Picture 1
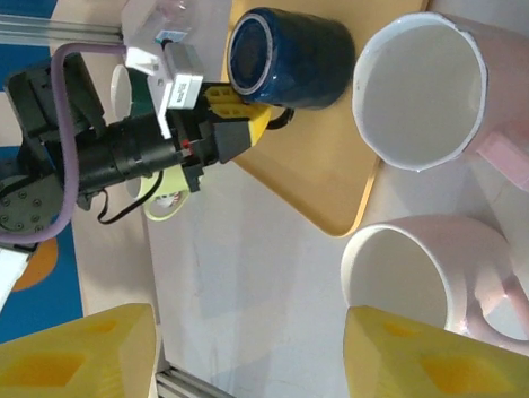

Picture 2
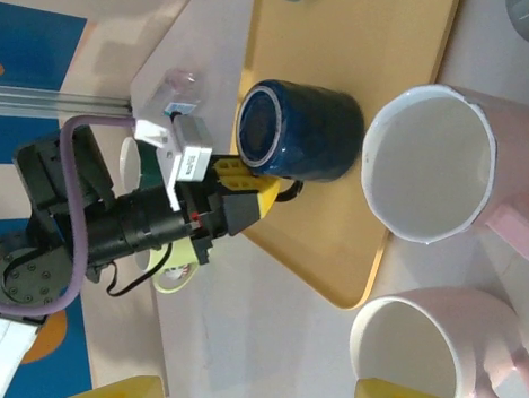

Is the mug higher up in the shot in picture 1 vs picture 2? yes
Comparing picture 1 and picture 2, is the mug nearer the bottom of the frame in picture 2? yes
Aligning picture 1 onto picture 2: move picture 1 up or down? down
